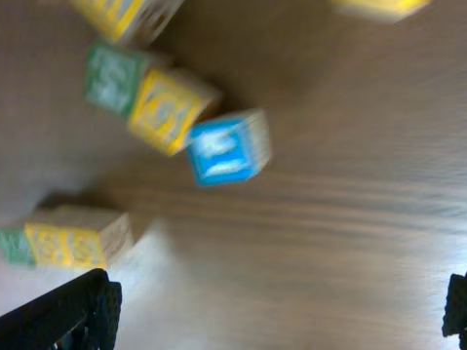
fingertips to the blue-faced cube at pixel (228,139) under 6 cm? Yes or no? no
